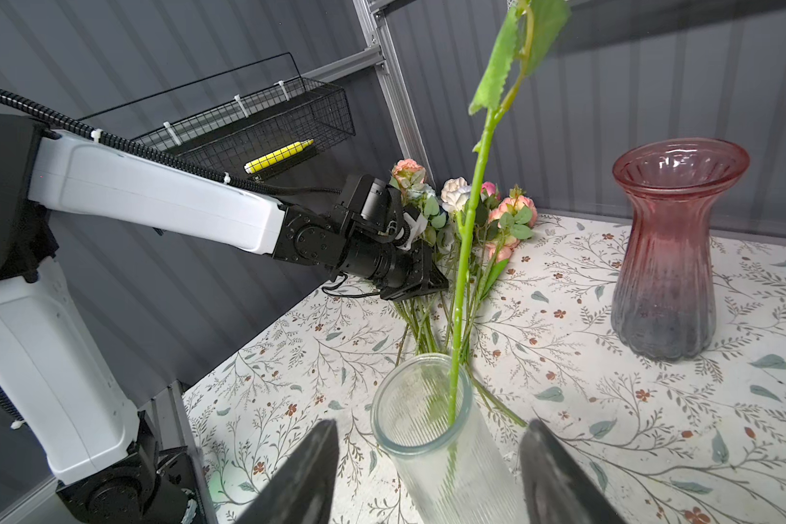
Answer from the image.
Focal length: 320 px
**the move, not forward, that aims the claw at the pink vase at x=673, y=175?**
Right: 247 mm / up: 7 mm

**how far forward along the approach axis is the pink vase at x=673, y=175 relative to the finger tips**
257 mm

